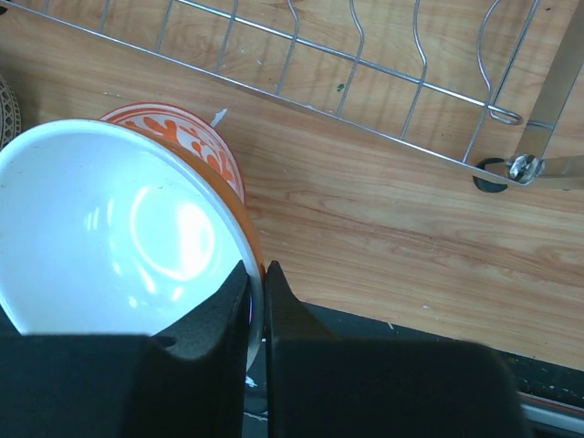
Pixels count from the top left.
The z-distance from the camera to point 360,20 is 26.3 cm.
The z-distance from the camera to point 559,384 is 30.5 cm.
The z-distance from the camera to point 413,52 is 26.4 cm.
The z-distance from the camera to point 446,230 is 27.7 cm.
The z-distance from the camera to point 7,259 is 15.1 cm.
The z-distance from the camera to point 337,191 is 27.9 cm.
